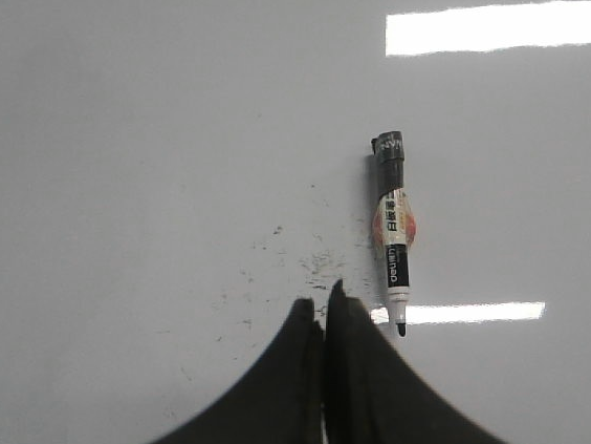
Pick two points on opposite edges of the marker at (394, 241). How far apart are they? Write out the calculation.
Physical size ≈ 12.8 cm
Opposite edges: (392, 131), (396, 325)
Apparent size = sqrt((396 - 392)^2 + (325 - 131)^2) = 194 px
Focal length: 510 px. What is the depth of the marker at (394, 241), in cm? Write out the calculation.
Depth = focal length * physical size / apparent size = 510 * 12.8 / 194 = 33.6 cm
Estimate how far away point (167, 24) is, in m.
0.403
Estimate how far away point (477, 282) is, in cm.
35.4
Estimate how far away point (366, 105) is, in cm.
38.6
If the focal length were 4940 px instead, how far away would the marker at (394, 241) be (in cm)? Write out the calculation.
Depth = focal length * physical size / apparent size = 4940 * 12.8 / 194 = 325.9 cm
